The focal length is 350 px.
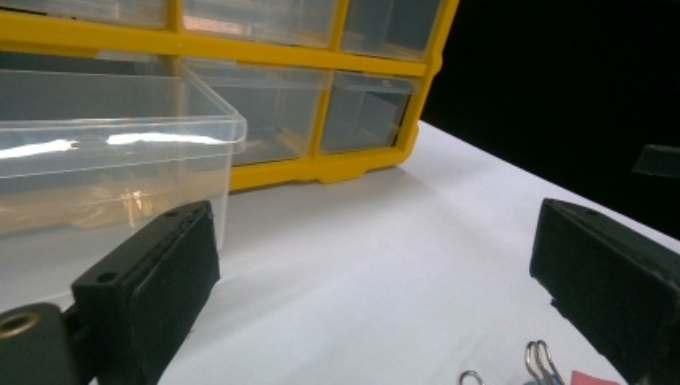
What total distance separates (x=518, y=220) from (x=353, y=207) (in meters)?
0.187

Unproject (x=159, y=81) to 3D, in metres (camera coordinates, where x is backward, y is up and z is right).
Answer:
(-0.186, 0.060, -0.097)

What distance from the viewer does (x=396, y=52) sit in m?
0.328

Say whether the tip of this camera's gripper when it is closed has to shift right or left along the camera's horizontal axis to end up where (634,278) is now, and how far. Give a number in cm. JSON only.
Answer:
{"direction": "right", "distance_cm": 4.5}

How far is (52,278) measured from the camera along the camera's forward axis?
17.6 cm

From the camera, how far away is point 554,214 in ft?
0.279

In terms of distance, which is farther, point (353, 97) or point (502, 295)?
point (353, 97)

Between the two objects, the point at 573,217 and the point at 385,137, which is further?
the point at 385,137

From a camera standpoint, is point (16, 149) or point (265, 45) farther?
point (265, 45)

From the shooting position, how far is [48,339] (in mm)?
51

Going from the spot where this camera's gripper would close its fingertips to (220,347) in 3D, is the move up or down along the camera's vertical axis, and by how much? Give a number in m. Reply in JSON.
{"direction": "down", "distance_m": 0.067}

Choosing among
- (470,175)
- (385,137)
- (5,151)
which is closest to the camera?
(5,151)

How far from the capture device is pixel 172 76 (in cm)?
20.7

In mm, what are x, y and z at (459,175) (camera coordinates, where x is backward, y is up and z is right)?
(-439, 22, 150)

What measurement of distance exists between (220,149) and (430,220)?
0.741 feet

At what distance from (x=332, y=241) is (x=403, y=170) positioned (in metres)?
0.181

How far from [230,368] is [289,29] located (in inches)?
8.70

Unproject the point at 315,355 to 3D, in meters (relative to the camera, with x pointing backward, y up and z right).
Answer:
(-0.177, -0.083, -0.013)

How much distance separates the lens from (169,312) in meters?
0.067

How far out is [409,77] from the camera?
349 mm

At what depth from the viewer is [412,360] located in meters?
0.188

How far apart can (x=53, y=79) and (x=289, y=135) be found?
16.7 centimetres

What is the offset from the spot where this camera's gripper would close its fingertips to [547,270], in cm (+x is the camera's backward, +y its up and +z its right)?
(2.9, -1.2, 4.1)

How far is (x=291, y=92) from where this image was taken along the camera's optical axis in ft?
0.917

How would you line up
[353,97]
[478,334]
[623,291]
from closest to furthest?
[623,291]
[478,334]
[353,97]

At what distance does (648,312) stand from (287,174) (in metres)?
0.265

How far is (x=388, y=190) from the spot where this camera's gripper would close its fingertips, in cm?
24.8
